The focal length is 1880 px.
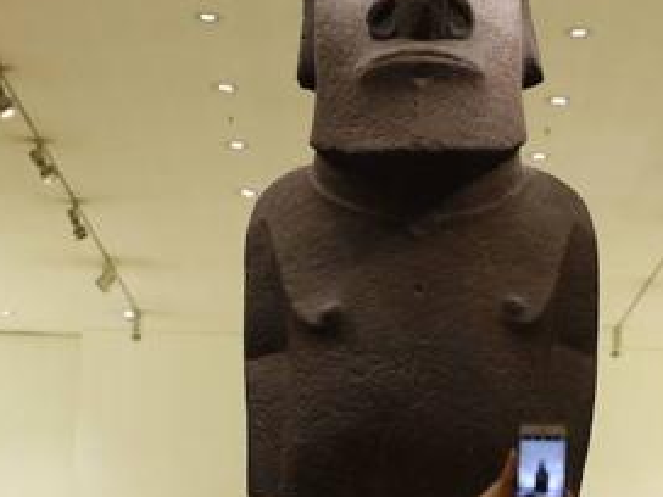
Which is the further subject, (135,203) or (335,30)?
(135,203)

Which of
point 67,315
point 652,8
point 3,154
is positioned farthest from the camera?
point 67,315

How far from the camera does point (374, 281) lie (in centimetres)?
509

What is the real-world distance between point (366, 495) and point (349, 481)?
6 cm

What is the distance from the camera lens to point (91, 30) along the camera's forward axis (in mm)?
11019

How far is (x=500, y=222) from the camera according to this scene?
16.8 ft

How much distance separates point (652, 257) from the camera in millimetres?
15579

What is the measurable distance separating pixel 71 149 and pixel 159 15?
2.87m

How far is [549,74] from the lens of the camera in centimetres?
1139

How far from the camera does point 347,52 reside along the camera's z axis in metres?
5.12

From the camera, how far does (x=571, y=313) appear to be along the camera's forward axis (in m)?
5.16

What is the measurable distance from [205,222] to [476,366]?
33.7 feet

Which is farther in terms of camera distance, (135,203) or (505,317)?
(135,203)

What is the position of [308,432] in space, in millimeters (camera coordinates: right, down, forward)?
(-62, 496, 5087)

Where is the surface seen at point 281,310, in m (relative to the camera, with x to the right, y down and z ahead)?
(-0.14, 0.17, 5.25)

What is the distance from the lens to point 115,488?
18.7 metres

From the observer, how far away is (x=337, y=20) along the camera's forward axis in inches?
204

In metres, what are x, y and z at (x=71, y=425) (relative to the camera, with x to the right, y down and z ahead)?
(-2.68, 1.83, 19.72)

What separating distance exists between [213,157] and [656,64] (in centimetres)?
358

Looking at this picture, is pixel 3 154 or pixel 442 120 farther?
pixel 3 154

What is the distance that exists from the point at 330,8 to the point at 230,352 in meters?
13.9

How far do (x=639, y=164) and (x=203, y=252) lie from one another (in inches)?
175

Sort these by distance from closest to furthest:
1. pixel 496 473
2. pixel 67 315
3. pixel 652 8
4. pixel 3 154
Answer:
pixel 496 473
pixel 652 8
pixel 3 154
pixel 67 315
